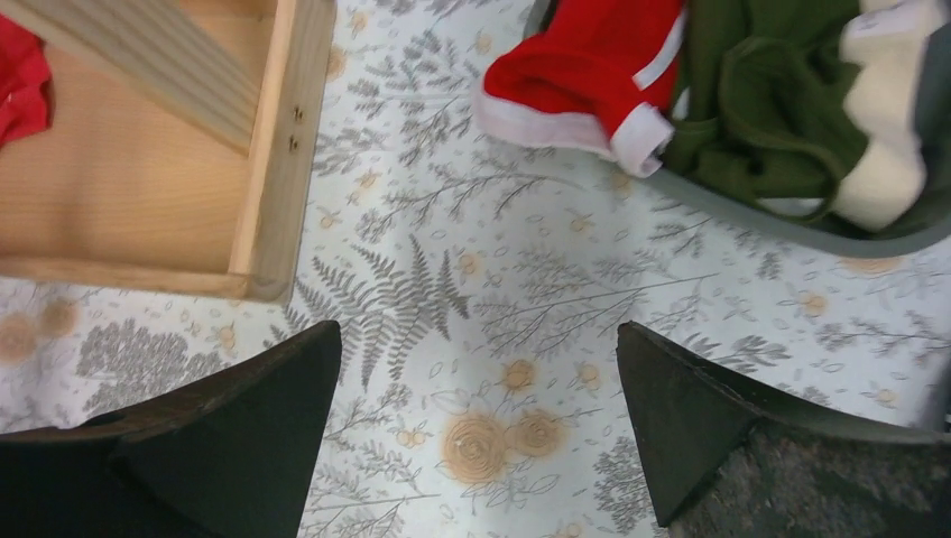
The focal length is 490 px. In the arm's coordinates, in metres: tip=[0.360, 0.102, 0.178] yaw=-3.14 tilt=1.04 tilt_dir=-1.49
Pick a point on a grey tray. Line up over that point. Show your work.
Grey tray: at (922, 226)
Going straight down, the gripper lands at: (517, 340)
Offset right in the image ≈ 0.211 m
Offset up in the image ≈ 0.056 m
Image right, in the arm's axes = (cos(yaw), sin(yaw)) = (cos(-3.14), sin(-3.14)) = (-1.000, -0.002)
Image up, in the arm's axes = (-sin(yaw), cos(yaw)) = (0.002, -1.000)
Move = offset right × image right + offset up × image up = 0.211 × (-1.000, -0.002) + 0.056 × (0.002, -1.000) = (-0.211, -0.056) m
Target = tip + move = (0.360, 0.102) + (-0.211, -0.056) = (0.149, 0.046) m
Length of the move = √((-0.211)² + (-0.056)²) = 0.218 m
Lined up before moving (within 0.02 m)? 0.218 ≥ 0.02, so no
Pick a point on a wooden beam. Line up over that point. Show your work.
Wooden beam: at (137, 38)
Going straight down, the gripper lands at: (517, 340)
Offset right in the image ≈ -0.159 m
Offset up in the image ≈ 0.133 m
Image right, in the arm's axes = (cos(yaw), sin(yaw)) = (cos(-3.14), sin(-3.14)) = (-1.000, -0.002)
Image up, in the arm's axes = (-sin(yaw), cos(yaw)) = (0.002, -1.000)
Move = offset right × image right + offset up × image up = -0.159 × (-1.000, -0.002) + 0.133 × (0.002, -1.000) = (0.159, -0.133) m
Target = tip + move = (0.360, 0.102) + (0.159, -0.133) = (0.519, -0.031) m
Length of the move = √(0.159² + (-0.133)²) = 0.207 m
Lined up before moving (within 0.02 m)? 0.207 ≥ 0.02, so no
